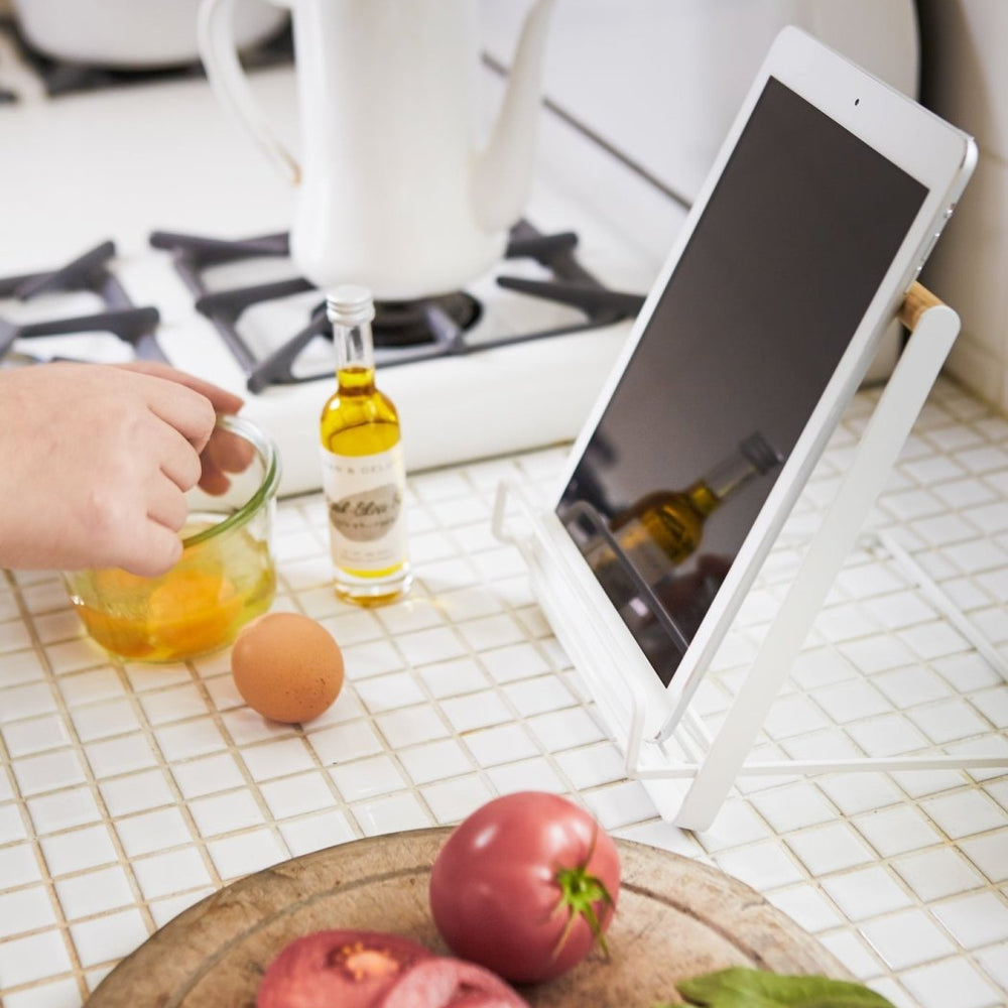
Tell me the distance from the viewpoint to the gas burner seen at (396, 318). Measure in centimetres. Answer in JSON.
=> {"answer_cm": 105.5}
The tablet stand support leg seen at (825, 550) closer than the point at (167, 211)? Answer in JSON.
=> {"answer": true}
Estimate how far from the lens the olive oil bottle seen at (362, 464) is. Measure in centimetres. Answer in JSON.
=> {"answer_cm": 88.1}
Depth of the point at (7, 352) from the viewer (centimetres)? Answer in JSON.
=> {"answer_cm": 104.2}
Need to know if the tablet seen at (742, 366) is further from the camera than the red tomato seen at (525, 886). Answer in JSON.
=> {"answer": true}
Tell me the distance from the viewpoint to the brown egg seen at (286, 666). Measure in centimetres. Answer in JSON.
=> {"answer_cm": 83.2}
